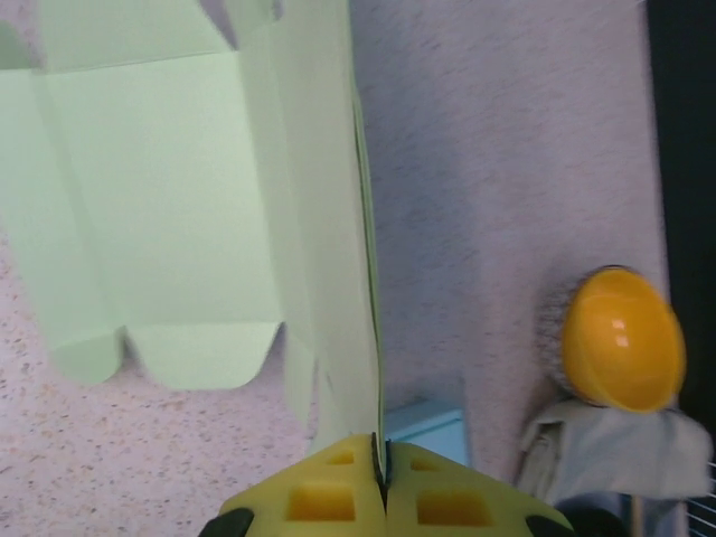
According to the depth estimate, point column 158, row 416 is 27.7 cm from the camera.
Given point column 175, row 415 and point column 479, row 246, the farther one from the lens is point column 479, row 246.
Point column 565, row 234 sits 42.4 cm from the camera.
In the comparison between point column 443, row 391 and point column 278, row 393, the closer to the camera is point column 278, row 393.
